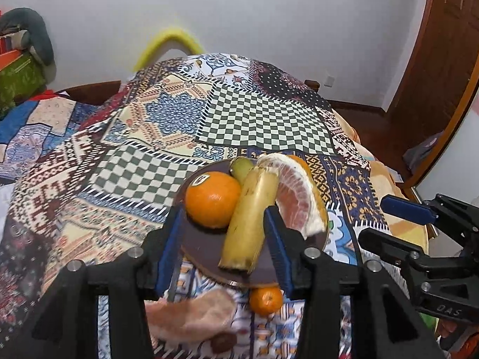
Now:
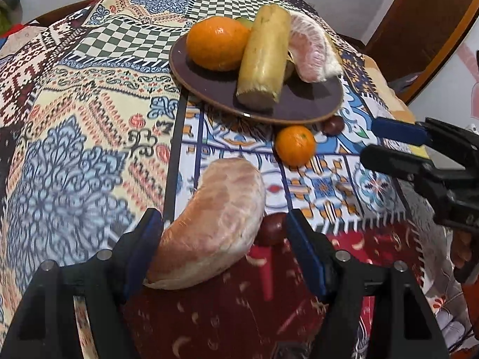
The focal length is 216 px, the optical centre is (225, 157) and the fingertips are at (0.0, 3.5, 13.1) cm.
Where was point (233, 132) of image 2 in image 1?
[217, 285]
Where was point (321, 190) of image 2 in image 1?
[281, 333]
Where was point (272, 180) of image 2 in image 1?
[242, 325]
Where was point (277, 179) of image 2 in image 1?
[246, 324]
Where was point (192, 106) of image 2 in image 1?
[187, 262]
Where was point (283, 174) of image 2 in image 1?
[253, 320]
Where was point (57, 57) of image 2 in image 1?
[79, 182]
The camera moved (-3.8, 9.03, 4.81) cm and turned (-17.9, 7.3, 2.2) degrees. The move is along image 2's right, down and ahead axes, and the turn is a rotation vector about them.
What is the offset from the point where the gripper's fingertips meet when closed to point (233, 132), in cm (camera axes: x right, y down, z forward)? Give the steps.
In image 1: (217, 285)
Lens distortion: too large to triangulate
Estimated depth ≈ 17.8 cm
Right of the camera = (x - centre x) · depth / focal length = (233 - 225) · 17.8 / 216 = 0.7 cm
Down from the camera = (y - centre y) · depth / focal length = (132 - 157) · 17.8 / 216 = -2.1 cm
From the fingertips = (right, down, depth) - fingertips = (0.7, -2.1, 17.8) - (0.0, 3.5, 13.1) = (0.7, -5.6, 4.7) cm
Between the fingers? no
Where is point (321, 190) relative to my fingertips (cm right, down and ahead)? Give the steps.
In image 1: (281, 333)
Lens distortion: too large to triangulate
Estimated depth ≈ 16.0 cm
Right of the camera ≈ 7.7 cm
Down from the camera ≈ 2.7 cm
From the fingertips = (right, down, depth) - fingertips = (7.7, 2.7, 16.0) - (0.0, 3.5, 13.1) = (7.7, -0.8, 2.9) cm
Between the fingers? no
